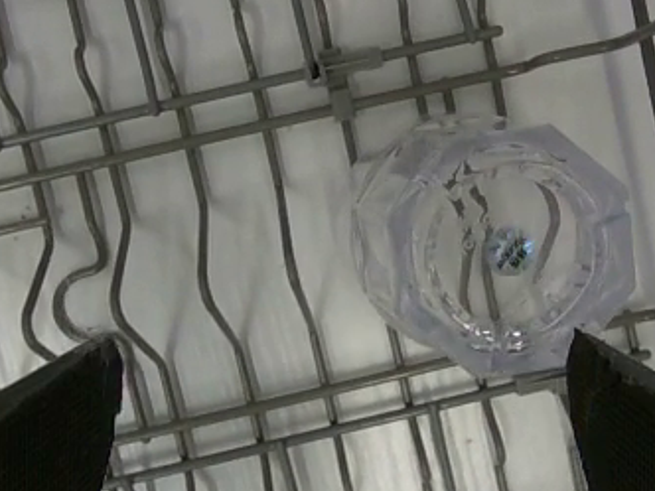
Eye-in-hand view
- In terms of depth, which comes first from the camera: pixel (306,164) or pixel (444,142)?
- Pixel (444,142)
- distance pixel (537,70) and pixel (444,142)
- Roughly 10.8 cm
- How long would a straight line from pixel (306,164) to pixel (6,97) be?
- Roughly 11.0 cm
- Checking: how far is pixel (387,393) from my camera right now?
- Roughly 29.2 cm
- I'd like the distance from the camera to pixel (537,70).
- Roughly 28.5 cm
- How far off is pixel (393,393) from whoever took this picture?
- Roughly 29.2 cm
